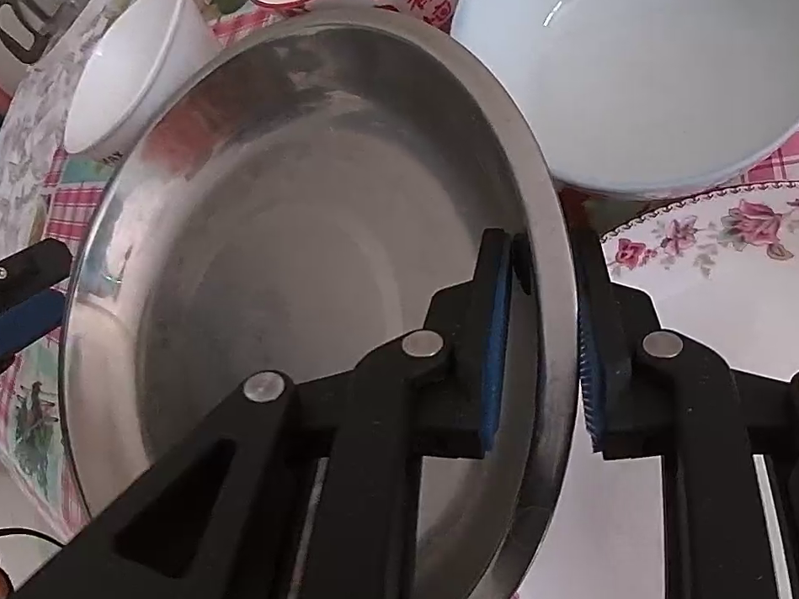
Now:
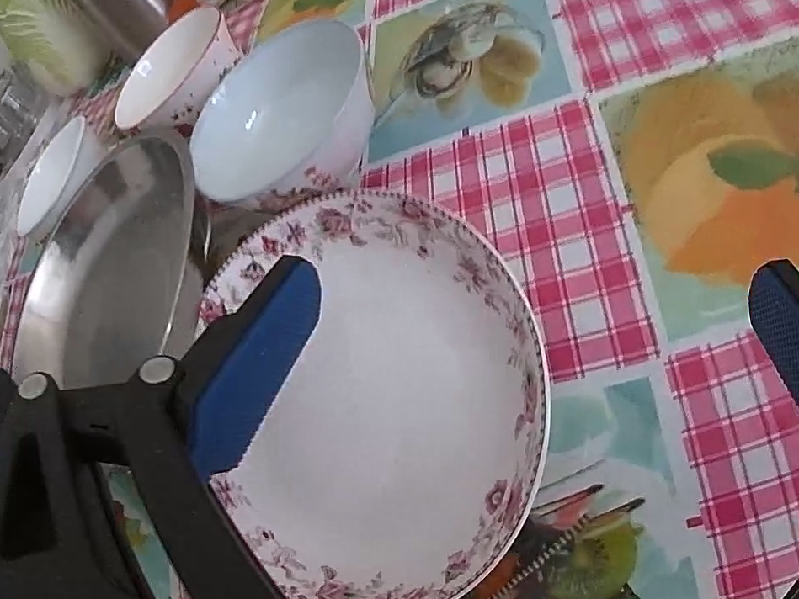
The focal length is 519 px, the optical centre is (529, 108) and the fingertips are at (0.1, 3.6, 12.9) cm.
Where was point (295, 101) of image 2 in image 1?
[622, 0]
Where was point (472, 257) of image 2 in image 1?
out of view
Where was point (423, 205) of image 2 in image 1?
out of view
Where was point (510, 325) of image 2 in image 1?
out of view
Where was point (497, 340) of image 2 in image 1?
out of view
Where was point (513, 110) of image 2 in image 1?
out of view
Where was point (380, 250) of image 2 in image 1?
out of view
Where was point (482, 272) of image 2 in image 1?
out of view
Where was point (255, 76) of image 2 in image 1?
out of view
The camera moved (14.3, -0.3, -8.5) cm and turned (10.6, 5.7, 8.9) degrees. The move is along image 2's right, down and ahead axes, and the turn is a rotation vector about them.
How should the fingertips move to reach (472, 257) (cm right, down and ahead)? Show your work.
In image 1: out of view, so can't triangulate
Depth ≈ 18.5 cm
Right of the camera ≈ -2.1 cm
Down from the camera ≈ 5.5 cm
Offset = (right, down, depth) − fingertips = (-2.1, 5.5, 18.5) − (0.1, 3.6, 12.9) = (-2.2, 1.9, 5.6) cm
Would closing now pinch that exact spot? no
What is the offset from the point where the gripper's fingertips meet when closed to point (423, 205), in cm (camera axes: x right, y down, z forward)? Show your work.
In image 1: out of view, so can't triangulate
Depth ≈ 19.6 cm
Right of the camera ≈ -4.1 cm
Down from the camera ≈ 3.8 cm
Offset = (right, down, depth) − fingertips = (-4.1, 3.8, 19.6) − (0.1, 3.6, 12.9) = (-4.2, 0.2, 6.7) cm
Would closing now pinch that exact spot? no
